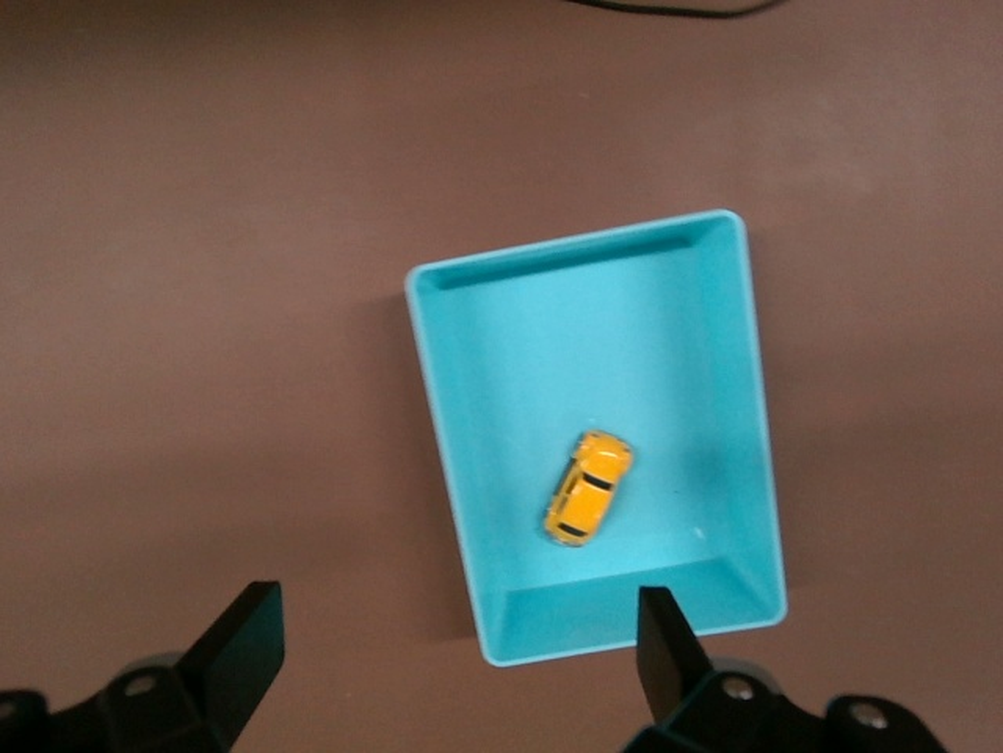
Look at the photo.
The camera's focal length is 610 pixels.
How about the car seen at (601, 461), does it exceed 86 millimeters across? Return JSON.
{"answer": false}
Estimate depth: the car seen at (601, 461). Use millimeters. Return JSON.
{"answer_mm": 532}
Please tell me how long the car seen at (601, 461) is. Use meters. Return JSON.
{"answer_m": 0.106}
